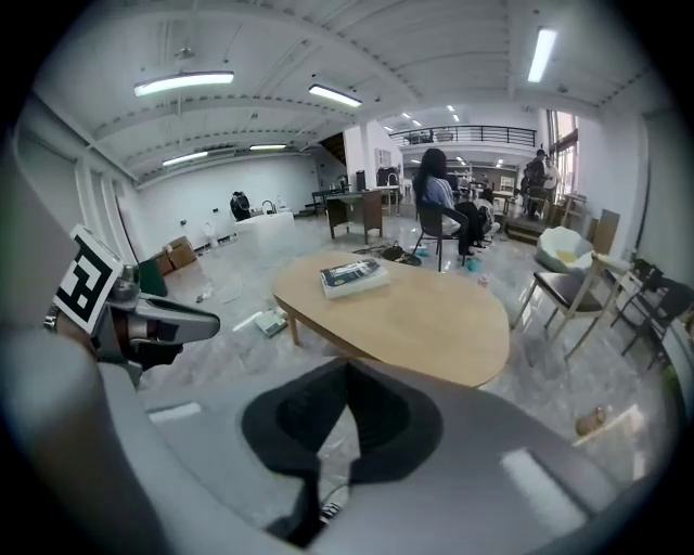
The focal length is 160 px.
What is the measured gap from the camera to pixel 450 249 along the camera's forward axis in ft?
6.56

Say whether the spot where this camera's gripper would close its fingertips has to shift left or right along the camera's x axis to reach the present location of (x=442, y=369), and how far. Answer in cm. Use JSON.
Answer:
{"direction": "right", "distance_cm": 22.7}

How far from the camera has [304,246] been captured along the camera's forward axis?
9.010 ft

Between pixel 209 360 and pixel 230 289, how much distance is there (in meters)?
1.06

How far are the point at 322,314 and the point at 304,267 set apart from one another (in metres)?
0.42

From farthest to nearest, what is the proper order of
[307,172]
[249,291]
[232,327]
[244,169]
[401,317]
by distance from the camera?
[307,172] > [244,169] > [249,291] > [232,327] > [401,317]

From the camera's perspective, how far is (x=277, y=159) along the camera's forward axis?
462.6cm

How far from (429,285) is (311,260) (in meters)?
0.65

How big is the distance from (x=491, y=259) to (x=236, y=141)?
6125 millimetres

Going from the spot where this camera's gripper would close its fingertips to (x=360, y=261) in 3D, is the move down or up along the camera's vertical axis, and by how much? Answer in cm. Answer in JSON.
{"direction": "up", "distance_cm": 12.3}

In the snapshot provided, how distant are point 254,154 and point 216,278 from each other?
4577 mm

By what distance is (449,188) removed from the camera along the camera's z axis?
114.8 centimetres

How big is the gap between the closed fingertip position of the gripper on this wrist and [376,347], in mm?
338

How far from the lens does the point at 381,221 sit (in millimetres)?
2563

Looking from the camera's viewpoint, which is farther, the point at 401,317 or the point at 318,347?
the point at 318,347

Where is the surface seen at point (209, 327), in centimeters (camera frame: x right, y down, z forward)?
(-17.0, 6.3, 16.1)

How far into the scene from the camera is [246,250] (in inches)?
120.35

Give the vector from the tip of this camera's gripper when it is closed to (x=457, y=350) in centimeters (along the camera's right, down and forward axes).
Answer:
(28.5, 13.7, 24.9)

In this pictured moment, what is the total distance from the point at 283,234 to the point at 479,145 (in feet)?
21.69

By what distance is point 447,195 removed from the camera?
115.2cm

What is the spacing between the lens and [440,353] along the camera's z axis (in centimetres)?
35.8

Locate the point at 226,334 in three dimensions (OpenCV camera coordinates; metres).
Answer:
(-0.987, 0.465, 1.102)

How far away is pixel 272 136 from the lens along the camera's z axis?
3681 millimetres

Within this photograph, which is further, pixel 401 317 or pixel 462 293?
pixel 462 293

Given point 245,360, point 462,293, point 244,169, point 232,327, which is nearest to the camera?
point 462,293

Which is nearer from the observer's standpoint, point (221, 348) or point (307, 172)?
point (221, 348)

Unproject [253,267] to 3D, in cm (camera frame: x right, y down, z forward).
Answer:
(-142.7, -14.3, 224.9)
